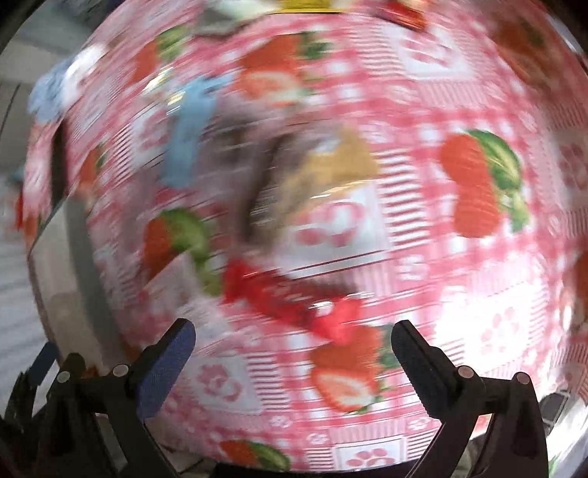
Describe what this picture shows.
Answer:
A blurry view from above shows two black gripper fingers over a table with a red and white checked, strawberry-patterned cloth, with several wrapped items and other small objects scattered on it.
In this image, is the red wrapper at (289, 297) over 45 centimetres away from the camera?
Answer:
no
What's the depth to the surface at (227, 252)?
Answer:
The surface at (227, 252) lies at roughly 21.4 centimetres from the camera.
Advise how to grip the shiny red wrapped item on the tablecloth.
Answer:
Pinch it gently across its narrow middle.
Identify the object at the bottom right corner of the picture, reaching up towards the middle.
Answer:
A black gripper finger.
